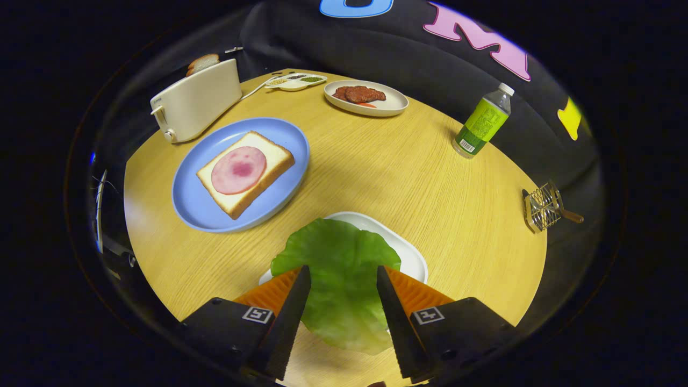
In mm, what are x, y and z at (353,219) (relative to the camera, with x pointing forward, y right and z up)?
(196, 5, -24)

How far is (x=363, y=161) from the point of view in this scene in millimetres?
255

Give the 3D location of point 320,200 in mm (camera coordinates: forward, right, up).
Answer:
(212, -35, 0)

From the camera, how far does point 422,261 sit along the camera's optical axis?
17.5cm

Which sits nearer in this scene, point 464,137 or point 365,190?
point 365,190

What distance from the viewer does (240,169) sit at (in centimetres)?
18.3

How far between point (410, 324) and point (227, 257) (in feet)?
0.65

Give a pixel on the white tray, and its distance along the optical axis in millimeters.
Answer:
(411,255), 178 millimeters

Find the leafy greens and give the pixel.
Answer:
[338,269]

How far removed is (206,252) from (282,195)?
13.5 centimetres

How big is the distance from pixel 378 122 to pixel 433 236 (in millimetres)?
264

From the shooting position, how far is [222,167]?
7.11 inches

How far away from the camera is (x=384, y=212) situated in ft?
0.70

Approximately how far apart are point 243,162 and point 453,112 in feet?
1.94

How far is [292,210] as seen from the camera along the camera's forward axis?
0.20 metres

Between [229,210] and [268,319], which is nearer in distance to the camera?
[268,319]

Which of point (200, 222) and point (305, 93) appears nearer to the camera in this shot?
point (200, 222)

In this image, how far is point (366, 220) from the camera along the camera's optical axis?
7.69 inches

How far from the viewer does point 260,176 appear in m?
0.18
